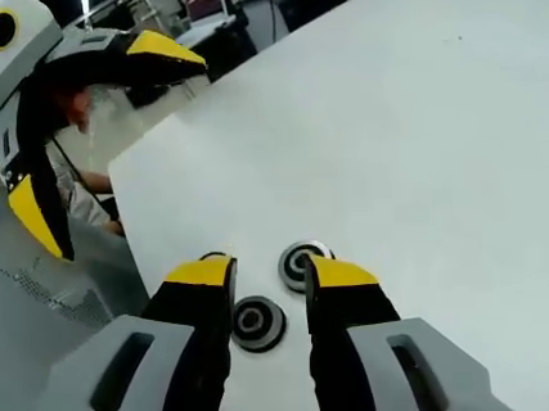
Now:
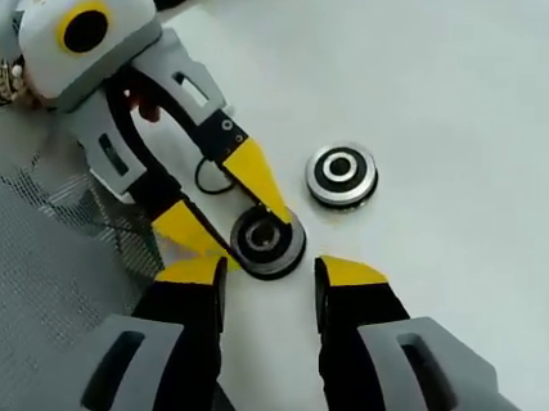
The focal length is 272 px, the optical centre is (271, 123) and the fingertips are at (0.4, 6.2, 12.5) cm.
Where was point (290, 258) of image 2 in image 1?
[272, 333]
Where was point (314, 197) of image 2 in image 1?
[288, 286]
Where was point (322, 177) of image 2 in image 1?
[291, 270]
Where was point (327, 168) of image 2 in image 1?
[294, 263]
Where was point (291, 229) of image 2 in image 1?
[271, 312]
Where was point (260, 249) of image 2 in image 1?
[250, 330]
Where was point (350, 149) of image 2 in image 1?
[313, 247]
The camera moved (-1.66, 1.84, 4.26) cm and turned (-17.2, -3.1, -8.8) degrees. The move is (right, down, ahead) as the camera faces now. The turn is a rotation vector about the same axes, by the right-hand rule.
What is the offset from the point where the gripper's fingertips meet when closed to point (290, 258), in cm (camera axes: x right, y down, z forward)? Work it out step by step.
In image 1: (272, 333)
Lens distortion: too large to triangulate
Depth by eye ~ 12.7 cm
Right of the camera ~ 1.0 cm
Down from the camera ~ 6.9 cm
Offset = (right, down, depth) - fingertips = (1.0, 6.9, 12.7) - (0.4, 6.2, 12.5) = (0.6, 0.7, 0.2) cm
Between the fingers? yes
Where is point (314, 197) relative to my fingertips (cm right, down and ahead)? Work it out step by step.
In image 1: (288, 286)
Lens distortion: too large to triangulate
Depth by eye ~ 15.4 cm
Right of the camera = (x - centre x) * depth / focal length = (314 - 271) * 15.4 / 272 = 2.4 cm
Down from the camera = (y - centre y) * depth / focal length = (197 - 123) * 15.4 / 272 = 4.2 cm
Offset = (right, down, depth) - fingertips = (2.4, 4.2, 15.4) - (0.4, 6.2, 12.5) = (2.0, -2.0, 2.9) cm
Between the fingers? no
